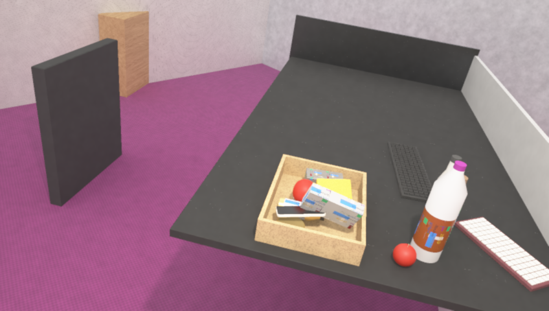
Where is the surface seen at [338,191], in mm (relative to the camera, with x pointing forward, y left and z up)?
(1321, -201, -113)

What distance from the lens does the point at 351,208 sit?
3.884ft

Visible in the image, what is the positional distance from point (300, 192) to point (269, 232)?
19.6 centimetres

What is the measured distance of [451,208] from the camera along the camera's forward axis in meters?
1.123

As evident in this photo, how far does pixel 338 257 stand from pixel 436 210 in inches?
11.62

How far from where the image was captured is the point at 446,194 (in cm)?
111.2

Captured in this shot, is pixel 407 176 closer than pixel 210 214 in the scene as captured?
No

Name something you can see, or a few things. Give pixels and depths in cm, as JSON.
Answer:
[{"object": "keyboard", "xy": [506, 253], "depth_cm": 128.5}, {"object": "phone", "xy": [296, 212], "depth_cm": 122.7}, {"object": "bottle", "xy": [440, 214], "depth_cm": 113.9}, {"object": "box", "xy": [333, 205], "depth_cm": 118.9}]

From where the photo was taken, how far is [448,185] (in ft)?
3.647

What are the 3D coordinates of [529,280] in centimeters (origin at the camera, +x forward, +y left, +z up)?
(119.0, -72.2, -35.3)

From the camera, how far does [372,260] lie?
1.194 meters

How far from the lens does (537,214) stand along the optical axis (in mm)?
1489

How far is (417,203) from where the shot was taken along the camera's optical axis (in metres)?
1.488

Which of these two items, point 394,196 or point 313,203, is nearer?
point 313,203

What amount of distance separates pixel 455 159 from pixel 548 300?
0.459 meters

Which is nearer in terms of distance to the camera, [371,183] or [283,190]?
[283,190]

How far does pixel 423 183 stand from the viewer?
1.585m

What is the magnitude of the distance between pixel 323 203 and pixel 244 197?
0.296m
